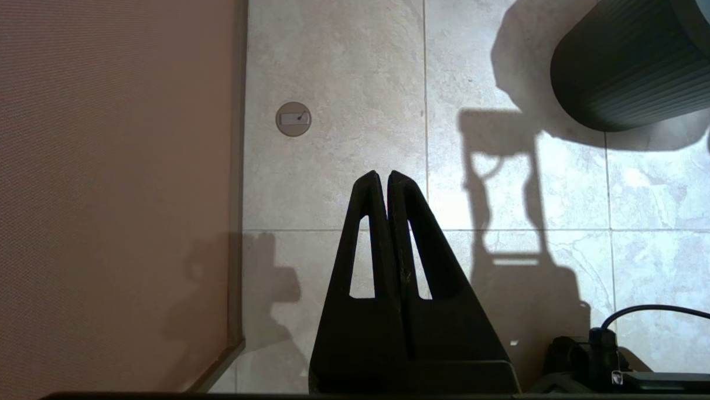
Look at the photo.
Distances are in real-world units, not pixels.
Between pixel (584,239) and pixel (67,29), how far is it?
Around 71.3cm.
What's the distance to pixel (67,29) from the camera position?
Estimated at 25.4cm.
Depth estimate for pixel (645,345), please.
62.6cm.
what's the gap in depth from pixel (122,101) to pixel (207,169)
Looks like 16.9cm.
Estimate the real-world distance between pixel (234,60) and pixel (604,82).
About 53.5cm.
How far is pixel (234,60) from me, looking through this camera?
Maybe 57.3cm.
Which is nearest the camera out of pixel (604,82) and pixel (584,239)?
Pixel (604,82) is nearer.
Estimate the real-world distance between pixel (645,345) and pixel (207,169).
Around 73.1cm, point to point.
